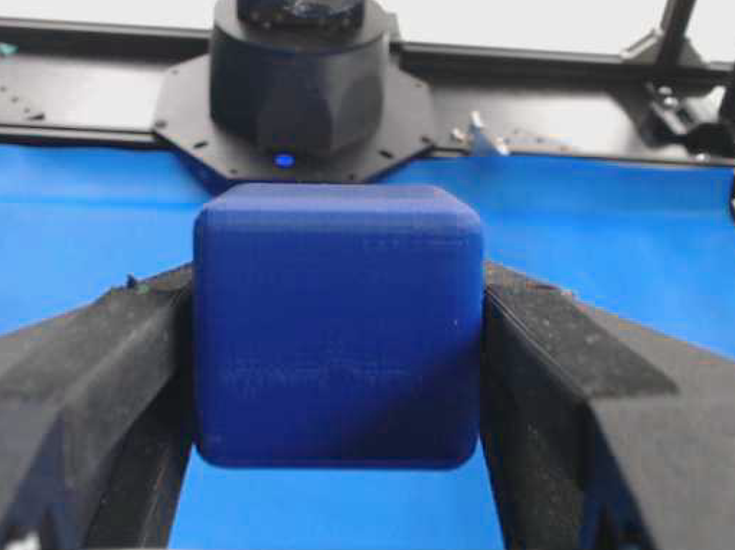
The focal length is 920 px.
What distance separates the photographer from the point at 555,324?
121 mm

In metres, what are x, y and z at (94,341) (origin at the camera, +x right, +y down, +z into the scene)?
(-0.034, 0.008, 0.112)

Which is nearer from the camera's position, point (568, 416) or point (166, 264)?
point (568, 416)

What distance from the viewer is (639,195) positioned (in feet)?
2.048

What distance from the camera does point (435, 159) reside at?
24.68 inches

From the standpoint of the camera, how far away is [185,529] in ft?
1.339

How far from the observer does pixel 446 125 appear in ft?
2.267

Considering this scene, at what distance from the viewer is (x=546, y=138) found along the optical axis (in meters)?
0.689

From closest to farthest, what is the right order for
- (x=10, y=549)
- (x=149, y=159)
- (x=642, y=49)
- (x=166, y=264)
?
(x=10, y=549) < (x=166, y=264) < (x=149, y=159) < (x=642, y=49)

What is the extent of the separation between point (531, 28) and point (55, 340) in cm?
80.4

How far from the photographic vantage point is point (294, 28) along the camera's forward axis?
57.9 centimetres

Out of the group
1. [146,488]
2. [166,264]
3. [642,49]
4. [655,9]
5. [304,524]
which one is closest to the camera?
[146,488]

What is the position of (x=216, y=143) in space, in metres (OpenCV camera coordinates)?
(-0.099, -0.087, 0.600)

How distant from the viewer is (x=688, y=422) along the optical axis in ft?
0.299

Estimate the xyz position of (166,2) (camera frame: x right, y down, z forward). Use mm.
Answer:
(-188, -256, 845)

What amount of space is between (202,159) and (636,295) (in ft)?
0.930

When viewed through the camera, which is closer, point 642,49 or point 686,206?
point 686,206

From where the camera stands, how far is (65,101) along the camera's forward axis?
0.671m

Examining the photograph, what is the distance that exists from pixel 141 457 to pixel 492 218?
492 millimetres

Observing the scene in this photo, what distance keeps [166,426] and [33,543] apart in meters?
0.050

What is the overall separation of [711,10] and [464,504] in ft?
1.850

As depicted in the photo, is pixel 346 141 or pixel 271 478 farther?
pixel 346 141

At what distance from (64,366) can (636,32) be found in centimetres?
85.1
